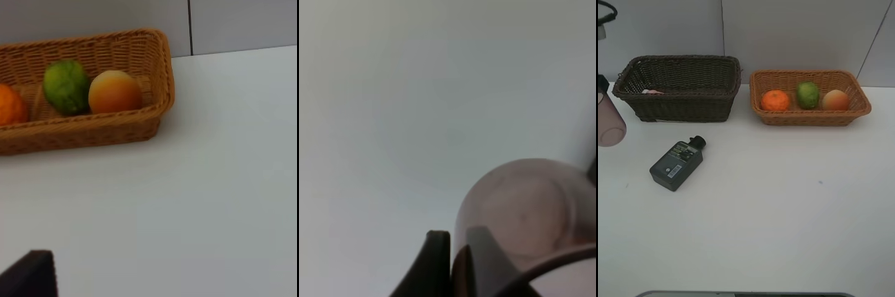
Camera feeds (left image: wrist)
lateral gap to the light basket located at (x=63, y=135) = 5.4 inches to the left
